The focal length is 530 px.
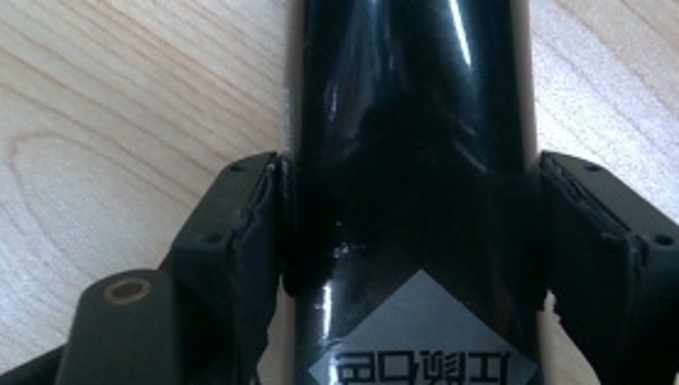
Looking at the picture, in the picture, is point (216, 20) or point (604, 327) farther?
point (216, 20)

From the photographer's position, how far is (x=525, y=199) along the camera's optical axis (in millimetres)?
83

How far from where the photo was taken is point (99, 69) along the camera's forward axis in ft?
0.367

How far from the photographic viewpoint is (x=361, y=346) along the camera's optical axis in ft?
0.261

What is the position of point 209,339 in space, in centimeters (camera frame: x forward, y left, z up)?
(7.3, 1.7, -1.9)

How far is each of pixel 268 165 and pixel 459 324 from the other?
0.040 metres

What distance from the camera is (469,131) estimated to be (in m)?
0.079

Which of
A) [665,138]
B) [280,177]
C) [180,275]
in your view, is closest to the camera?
[180,275]

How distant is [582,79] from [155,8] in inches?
3.60

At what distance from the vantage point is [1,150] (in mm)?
114

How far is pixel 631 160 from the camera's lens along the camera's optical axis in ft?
0.365

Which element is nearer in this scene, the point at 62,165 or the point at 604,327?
the point at 604,327

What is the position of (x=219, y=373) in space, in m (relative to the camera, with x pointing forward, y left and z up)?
(0.074, 0.016, -0.024)

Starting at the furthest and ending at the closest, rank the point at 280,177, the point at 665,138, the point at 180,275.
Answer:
the point at 665,138
the point at 280,177
the point at 180,275

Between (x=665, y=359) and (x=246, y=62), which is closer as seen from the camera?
(x=665, y=359)

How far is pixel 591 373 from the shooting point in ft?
0.377

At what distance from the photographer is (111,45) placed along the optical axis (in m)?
0.112

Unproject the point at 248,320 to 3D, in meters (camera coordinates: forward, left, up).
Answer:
(0.076, 0.013, -0.018)

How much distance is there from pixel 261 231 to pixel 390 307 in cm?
2.2

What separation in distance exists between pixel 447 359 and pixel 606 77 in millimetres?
71

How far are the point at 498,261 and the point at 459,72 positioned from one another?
29 millimetres

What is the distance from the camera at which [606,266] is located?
7.2cm
